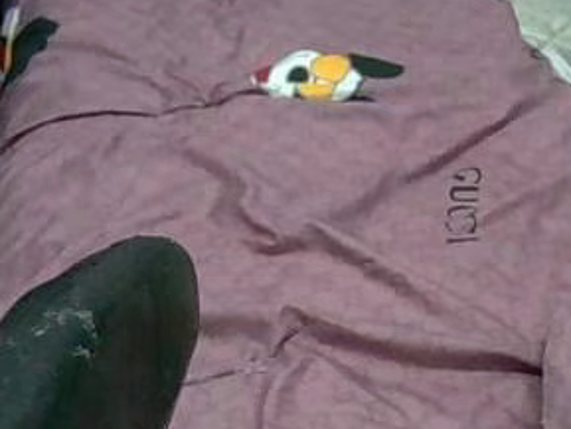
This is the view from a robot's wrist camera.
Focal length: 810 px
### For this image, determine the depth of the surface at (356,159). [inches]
24.6 inches

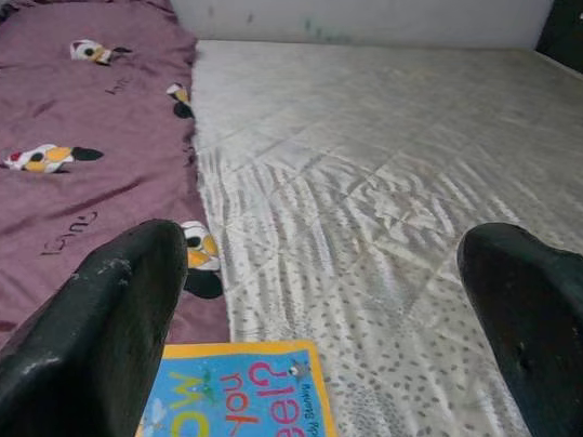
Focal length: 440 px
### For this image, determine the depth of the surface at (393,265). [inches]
23.7 inches

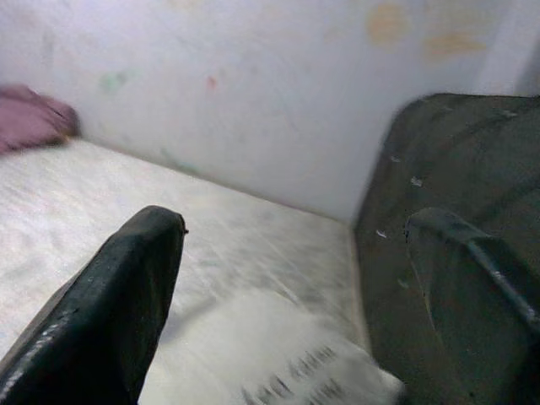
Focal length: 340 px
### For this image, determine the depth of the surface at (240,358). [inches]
16.7 inches

